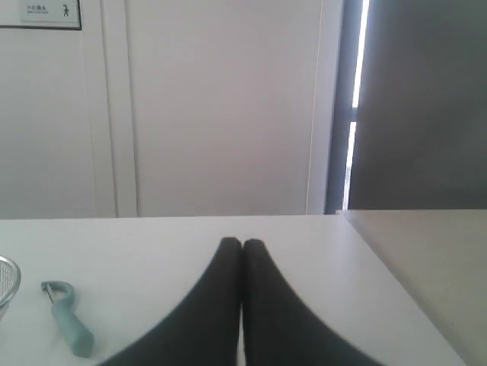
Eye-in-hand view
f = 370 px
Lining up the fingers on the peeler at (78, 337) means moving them 6.9 inches left and 9.7 inches down.
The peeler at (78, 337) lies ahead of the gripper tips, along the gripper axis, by 8.8 inches.
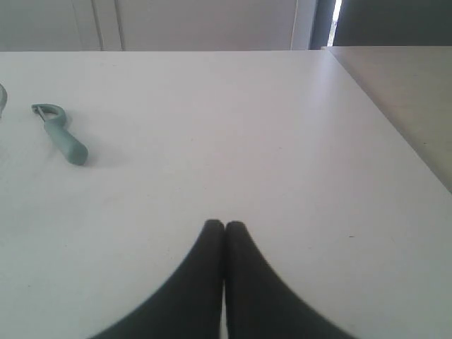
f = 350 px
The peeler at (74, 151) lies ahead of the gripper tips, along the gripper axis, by 10.8 inches.
